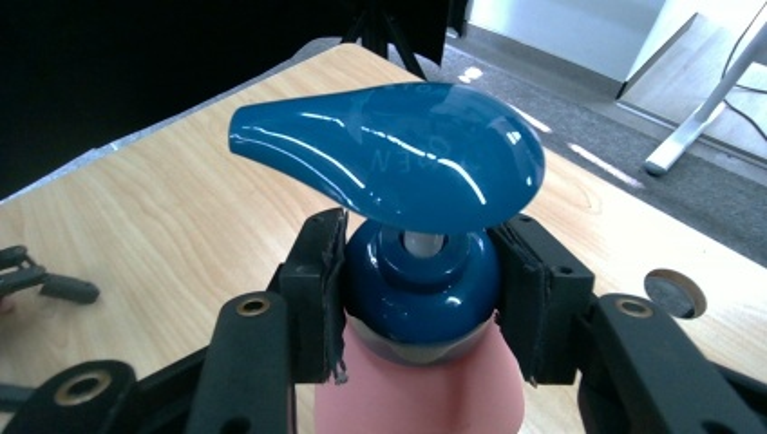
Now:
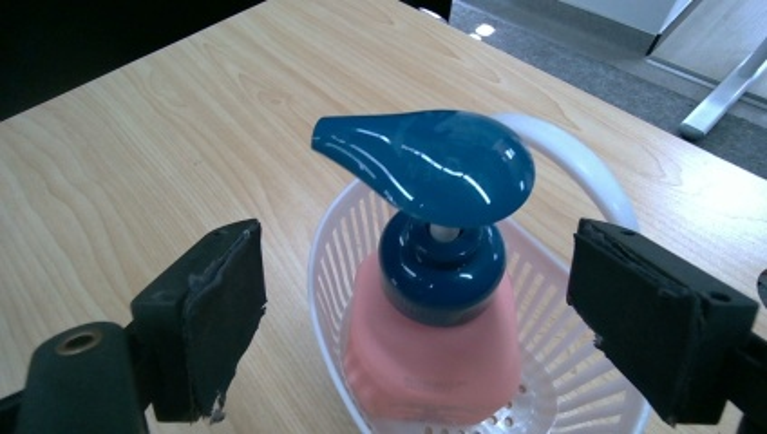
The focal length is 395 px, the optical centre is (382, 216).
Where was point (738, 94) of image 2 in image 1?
[695, 136]
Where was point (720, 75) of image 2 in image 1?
[680, 118]
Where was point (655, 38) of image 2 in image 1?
[623, 85]
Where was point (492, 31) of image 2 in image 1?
[480, 74]
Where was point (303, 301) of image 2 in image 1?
hidden
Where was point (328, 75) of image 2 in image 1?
hidden
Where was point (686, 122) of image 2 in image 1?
[650, 159]
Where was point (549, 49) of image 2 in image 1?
[530, 92]
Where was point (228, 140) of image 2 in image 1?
[275, 175]
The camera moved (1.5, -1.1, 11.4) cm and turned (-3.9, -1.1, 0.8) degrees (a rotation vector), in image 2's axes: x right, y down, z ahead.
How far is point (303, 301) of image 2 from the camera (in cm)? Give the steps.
In image 1: hidden, so can't triangulate
Estimated depth ≈ 24.7 cm
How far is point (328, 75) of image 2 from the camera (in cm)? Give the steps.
In image 1: hidden, so can't triangulate
Estimated depth ≈ 37.7 cm
